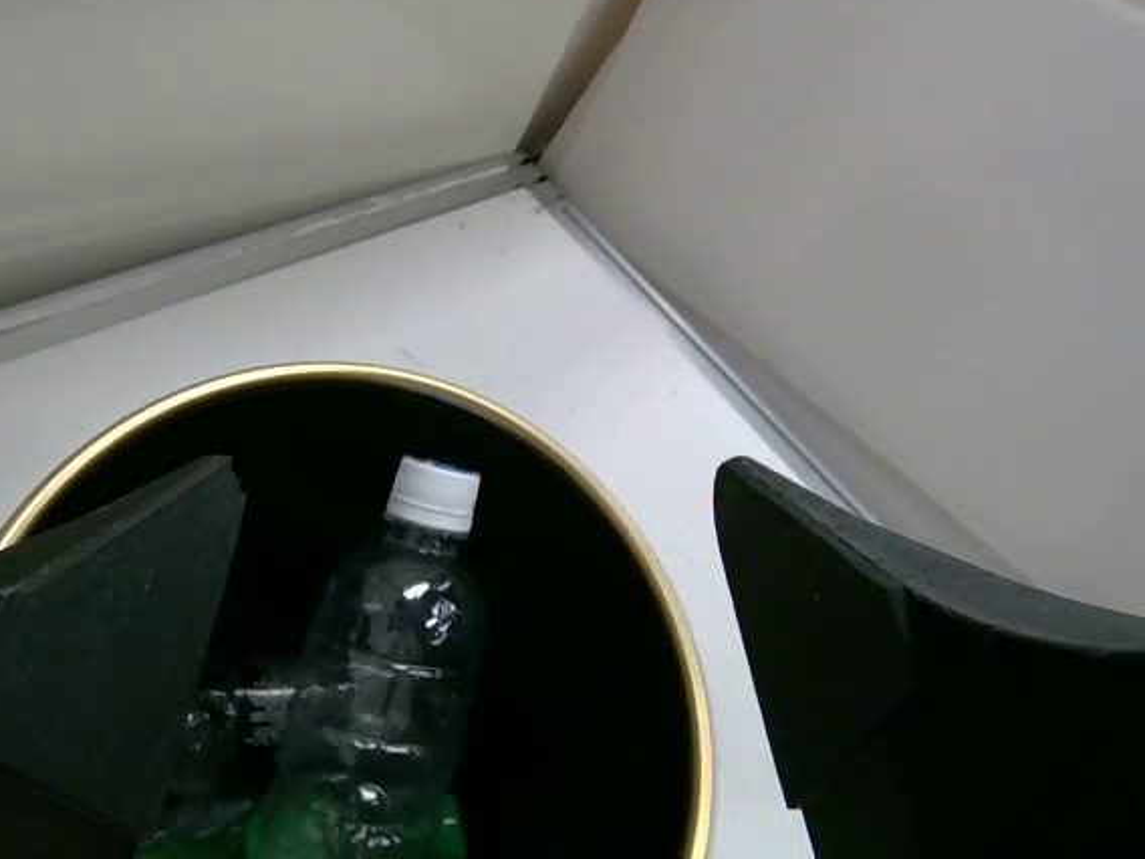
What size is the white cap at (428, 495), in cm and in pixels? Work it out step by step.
True size ~ 3.2 cm
Edge pixels: (392, 486), (473, 507)
Apparent size = sqrt((473 - 392)**2 + (507 - 486)**2) = 84 px
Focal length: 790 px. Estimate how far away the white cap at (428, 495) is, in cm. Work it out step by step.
Depth = focal length * true size / apparent size = 790 * 3.2 / 84 = 30.1 cm
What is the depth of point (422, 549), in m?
0.29
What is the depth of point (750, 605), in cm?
13.0
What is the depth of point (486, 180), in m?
0.83
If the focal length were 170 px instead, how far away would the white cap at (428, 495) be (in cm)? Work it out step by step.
Depth = focal length * true size / apparent size = 170 * 3.2 / 84 = 6.5 cm
